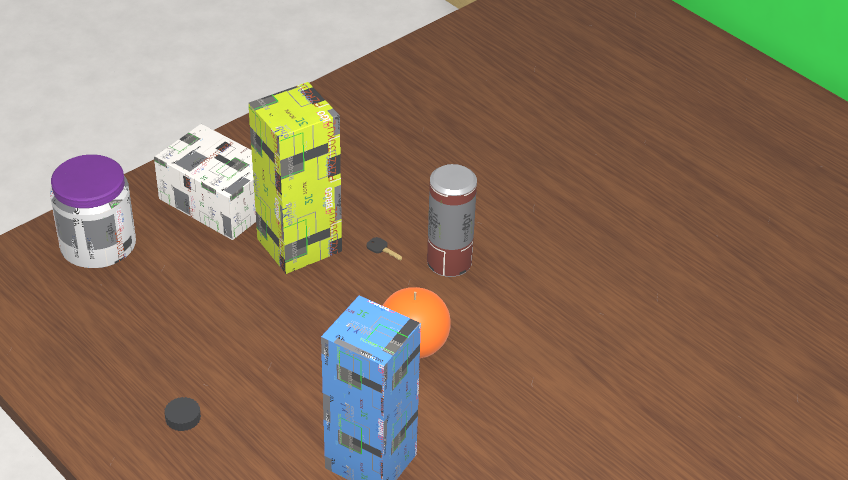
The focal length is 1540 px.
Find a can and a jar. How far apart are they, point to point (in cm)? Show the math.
Can: pixel (451, 220), depth: about 174.3 cm
Jar: pixel (92, 211), depth: about 174.2 cm
Offset across the image: about 40.5 cm
Depth offset = 174.3 - 174.2 = 0.1 cm
Distance = sqrt(offset across the image^2 + depth offset^2) = sqrt(40.5^2 + 0.1^2) = 40.5 cm
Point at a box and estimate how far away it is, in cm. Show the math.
Position in the image: (370, 392)
Opposite edges: (323, 387), (418, 387)
Span in pixels = 418 - 323 = 95 px
Actual span: about 9.5 cm
Distance = focal length * actual span / span in pixels = 1540 * 9.5 / 95 = 154.0 cm
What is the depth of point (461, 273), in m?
1.804
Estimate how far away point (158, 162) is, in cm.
185.2
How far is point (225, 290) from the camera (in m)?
1.783
